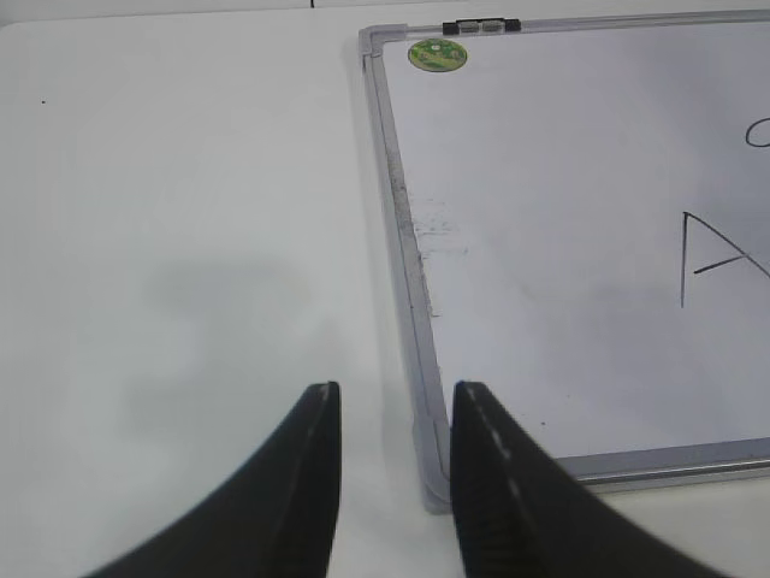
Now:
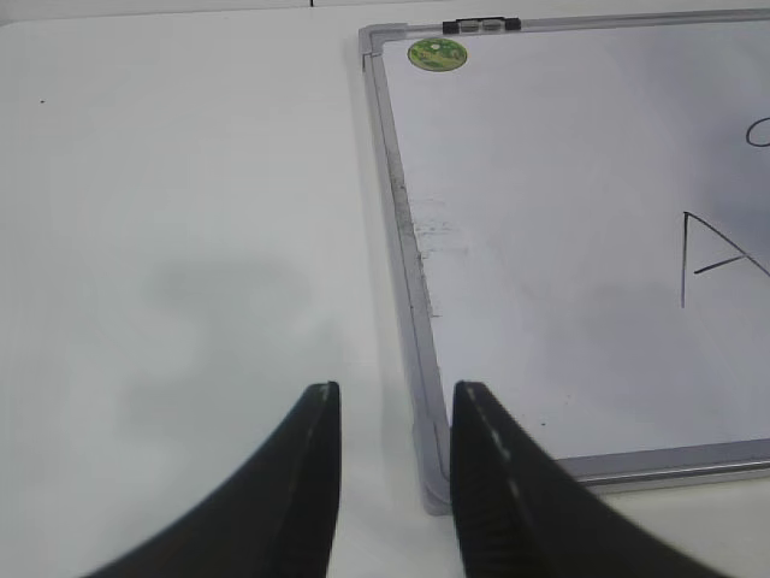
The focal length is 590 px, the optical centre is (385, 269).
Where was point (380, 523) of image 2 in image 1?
[381, 522]
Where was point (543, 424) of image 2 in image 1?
[542, 423]
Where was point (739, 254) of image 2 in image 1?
[738, 254]
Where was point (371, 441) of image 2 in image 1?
[371, 440]
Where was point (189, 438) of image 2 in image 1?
[190, 438]
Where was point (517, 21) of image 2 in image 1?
[518, 22]
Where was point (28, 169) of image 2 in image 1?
[29, 169]
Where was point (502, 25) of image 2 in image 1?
[502, 26]
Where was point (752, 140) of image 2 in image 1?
[751, 140]
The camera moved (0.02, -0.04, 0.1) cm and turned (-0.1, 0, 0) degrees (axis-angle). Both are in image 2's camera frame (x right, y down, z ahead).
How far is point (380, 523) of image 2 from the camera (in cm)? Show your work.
In image 1: (381, 522)
Lens distortion: small
Corrected for the turn = (381, 522) rotated by (0.1, 0, 0) degrees = (381, 521)
Disparity in y = 521 - 523 = -2 px, too small to triangulate
Estimated depth ≈ 29.7 cm
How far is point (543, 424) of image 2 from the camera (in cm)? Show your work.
In image 1: (542, 423)
Lens distortion: small
Corrected for the turn = (542, 423) rotated by (0.1, 0, 0) degrees = (542, 422)
Disparity in y = 422 - 424 = -2 px, too small to triangulate
Estimated depth ≈ 32.2 cm
